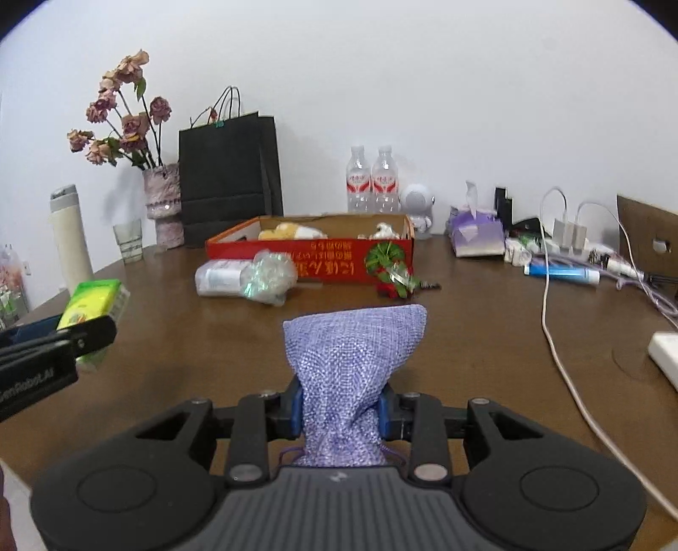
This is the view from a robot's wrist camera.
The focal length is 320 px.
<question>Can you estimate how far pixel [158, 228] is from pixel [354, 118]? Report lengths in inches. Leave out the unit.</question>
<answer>24</answer>
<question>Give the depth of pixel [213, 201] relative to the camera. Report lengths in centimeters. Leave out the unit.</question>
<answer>73</answer>
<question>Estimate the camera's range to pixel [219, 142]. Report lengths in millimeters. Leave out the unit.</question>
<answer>664</answer>
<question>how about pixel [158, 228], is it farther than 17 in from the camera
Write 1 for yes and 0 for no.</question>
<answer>1</answer>
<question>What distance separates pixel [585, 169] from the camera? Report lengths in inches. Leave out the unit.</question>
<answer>25</answer>
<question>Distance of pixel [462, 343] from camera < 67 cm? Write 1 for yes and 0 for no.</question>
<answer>1</answer>
